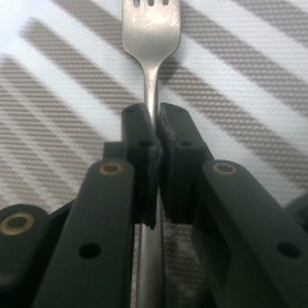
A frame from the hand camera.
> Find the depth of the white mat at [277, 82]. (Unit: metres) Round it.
It's roughly 0.12 metres from the lens.
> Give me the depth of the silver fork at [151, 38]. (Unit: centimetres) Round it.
Its depth is about 11 centimetres.
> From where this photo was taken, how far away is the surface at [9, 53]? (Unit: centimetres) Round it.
Maybe 14 centimetres.
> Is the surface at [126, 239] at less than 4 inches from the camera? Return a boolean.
true
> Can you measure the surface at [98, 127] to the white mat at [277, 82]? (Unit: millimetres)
I'd say 78 millimetres.
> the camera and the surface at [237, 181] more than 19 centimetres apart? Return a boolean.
false
